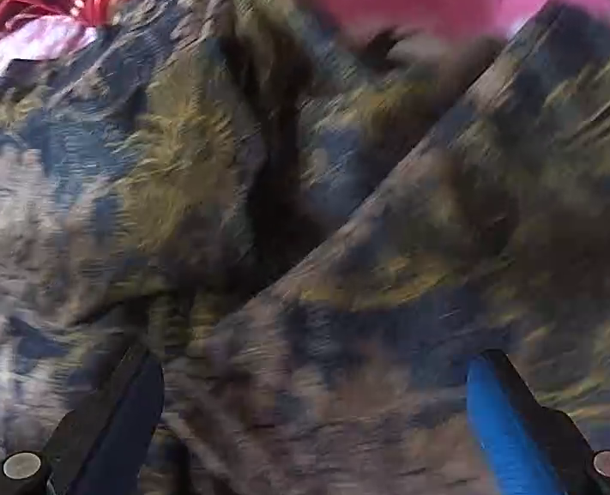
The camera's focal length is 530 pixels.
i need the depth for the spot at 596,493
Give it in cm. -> approximately 6.3 centimetres
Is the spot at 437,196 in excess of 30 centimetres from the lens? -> no
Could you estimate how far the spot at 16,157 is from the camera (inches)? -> approximately 10.8 inches
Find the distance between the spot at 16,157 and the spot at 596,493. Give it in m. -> approximately 0.312 metres
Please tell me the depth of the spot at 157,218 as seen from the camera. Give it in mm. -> approximately 210 millimetres
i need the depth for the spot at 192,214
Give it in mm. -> approximately 197 millimetres
